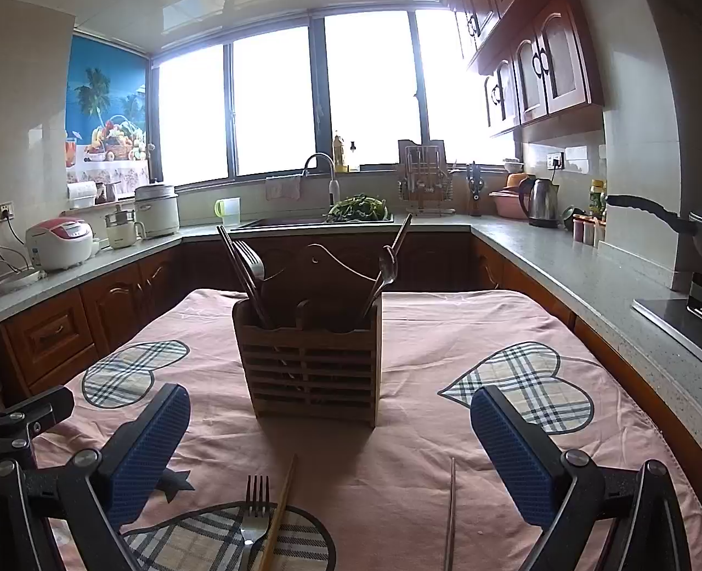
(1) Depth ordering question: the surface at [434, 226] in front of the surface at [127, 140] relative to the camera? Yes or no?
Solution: yes
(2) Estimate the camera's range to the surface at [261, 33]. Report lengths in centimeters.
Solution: 188 cm
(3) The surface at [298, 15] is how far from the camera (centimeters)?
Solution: 181 cm
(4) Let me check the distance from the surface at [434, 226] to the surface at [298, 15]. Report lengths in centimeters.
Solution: 184 cm
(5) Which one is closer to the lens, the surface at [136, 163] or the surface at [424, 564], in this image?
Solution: the surface at [424, 564]
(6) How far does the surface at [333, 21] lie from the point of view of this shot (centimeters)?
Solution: 185 cm
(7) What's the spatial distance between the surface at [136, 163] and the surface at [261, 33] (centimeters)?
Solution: 134 cm
